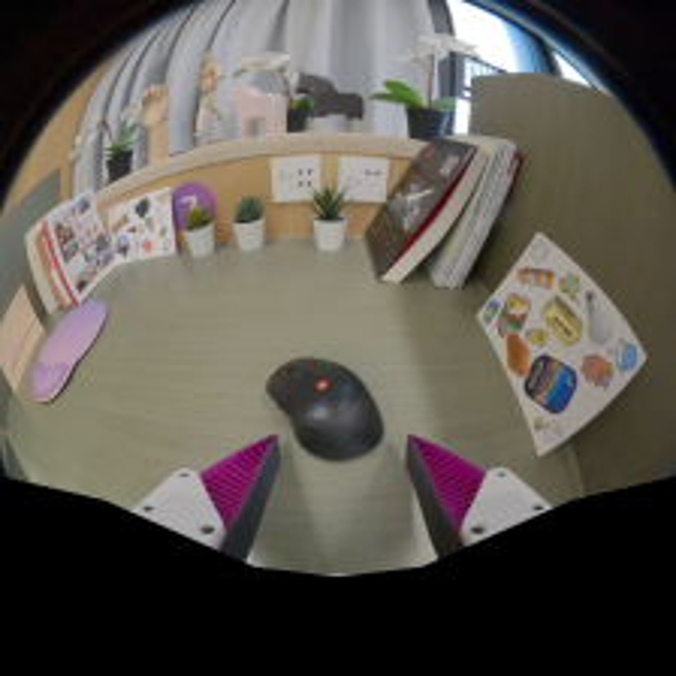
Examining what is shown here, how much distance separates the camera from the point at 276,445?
0.15 metres

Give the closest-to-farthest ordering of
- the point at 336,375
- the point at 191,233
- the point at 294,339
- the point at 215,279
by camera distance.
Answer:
the point at 336,375, the point at 294,339, the point at 215,279, the point at 191,233

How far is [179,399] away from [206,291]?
19.3 centimetres

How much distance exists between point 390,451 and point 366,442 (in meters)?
0.03

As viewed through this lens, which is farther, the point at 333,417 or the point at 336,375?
the point at 336,375

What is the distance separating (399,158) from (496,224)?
0.21 m

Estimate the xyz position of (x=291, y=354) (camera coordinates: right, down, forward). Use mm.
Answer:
(-49, 18, 273)

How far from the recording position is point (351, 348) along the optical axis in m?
0.28

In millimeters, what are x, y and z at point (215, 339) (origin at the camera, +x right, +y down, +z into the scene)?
(-143, 3, 285)

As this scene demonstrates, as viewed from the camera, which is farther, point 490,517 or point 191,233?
point 191,233

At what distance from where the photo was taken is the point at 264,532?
0.14 metres

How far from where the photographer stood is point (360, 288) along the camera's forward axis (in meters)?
0.37

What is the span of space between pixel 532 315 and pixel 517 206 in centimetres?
16.1

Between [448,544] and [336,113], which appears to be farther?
[336,113]

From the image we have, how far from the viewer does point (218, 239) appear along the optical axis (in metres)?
0.48

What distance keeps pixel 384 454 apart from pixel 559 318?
0.22 metres

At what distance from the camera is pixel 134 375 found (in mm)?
238

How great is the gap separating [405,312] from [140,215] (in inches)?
22.79

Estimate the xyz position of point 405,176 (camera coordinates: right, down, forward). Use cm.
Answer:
(11.9, -28.3, 39.3)

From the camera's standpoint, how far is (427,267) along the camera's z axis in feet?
1.30

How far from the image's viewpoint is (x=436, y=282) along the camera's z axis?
14.60 inches

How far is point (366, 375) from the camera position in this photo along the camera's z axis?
25.6 centimetres

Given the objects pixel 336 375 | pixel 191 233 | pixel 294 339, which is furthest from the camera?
pixel 191 233
